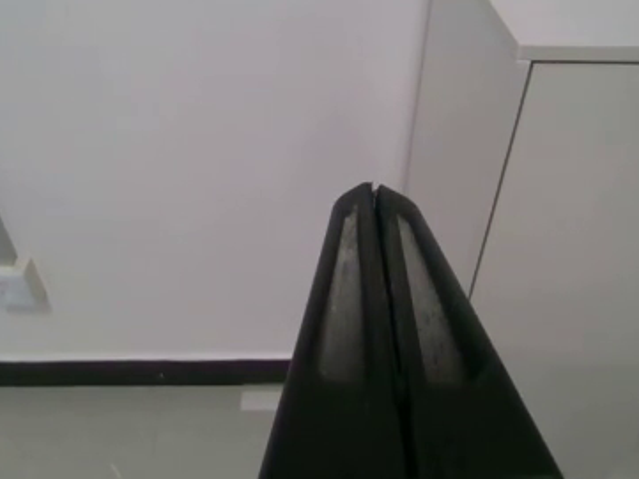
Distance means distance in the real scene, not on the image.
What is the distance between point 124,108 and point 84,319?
427 mm

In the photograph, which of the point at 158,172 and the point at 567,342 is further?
the point at 158,172

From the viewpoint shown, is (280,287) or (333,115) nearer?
(333,115)

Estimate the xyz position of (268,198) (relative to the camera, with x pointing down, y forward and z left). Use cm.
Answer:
(-5.9, 83.4, 7.6)

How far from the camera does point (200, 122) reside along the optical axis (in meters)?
0.750

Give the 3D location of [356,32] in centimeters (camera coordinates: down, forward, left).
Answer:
(-24.8, 68.1, -4.3)

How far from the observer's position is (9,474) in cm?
98.6

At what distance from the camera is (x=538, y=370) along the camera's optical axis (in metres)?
0.625

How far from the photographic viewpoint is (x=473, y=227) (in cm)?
50.5

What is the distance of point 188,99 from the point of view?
2.392ft

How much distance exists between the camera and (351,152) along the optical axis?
30.93 inches

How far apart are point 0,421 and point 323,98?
2.741 feet

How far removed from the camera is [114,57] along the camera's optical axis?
0.691 meters

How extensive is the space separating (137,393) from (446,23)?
33.91 inches

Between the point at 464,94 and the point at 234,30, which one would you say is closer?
the point at 464,94

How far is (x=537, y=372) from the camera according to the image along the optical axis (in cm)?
62.8

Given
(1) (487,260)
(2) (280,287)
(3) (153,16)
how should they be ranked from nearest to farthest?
(1) (487,260), (3) (153,16), (2) (280,287)

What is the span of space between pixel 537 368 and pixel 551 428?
0.146m

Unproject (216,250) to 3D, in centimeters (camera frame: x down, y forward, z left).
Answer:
(1.6, 89.5, 16.1)

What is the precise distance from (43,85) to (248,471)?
676 millimetres

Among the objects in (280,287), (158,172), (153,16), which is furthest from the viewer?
(280,287)

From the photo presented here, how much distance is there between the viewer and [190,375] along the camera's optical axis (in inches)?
42.55

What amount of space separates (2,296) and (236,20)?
580 millimetres
